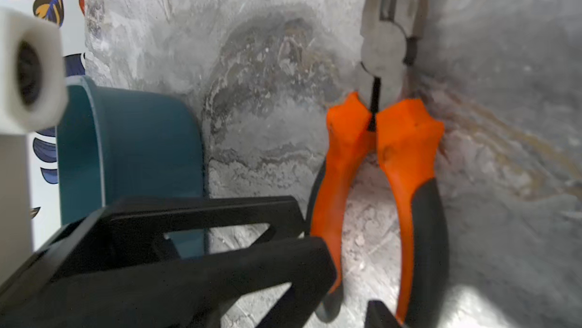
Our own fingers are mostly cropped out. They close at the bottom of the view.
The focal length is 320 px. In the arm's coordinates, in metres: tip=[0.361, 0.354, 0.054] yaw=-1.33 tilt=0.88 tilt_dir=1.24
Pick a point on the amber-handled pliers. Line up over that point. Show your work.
Amber-handled pliers: at (384, 122)
Where the gripper would land: (297, 321)
Offset right in the image ≈ 0.015 m
Offset up in the image ≈ 0.056 m
Image right, in the arm's axes = (cos(yaw), sin(yaw)) = (cos(-1.33), sin(-1.33)) = (0.238, -0.971)
Image up, in the arm's axes = (-sin(yaw), cos(yaw)) = (0.971, 0.238)
Move = offset right × image right + offset up × image up = 0.015 × (0.238, -0.971) + 0.056 × (0.971, 0.238) = (0.058, -0.001) m
Target = tip + move = (0.361, 0.354) + (0.058, -0.001) = (0.419, 0.353) m
Distance to move = √(0.058² + (-0.001)²) = 0.058 m
Lined up to begin with (within 0.02 m)? 0.058 ≥ 0.02, so no
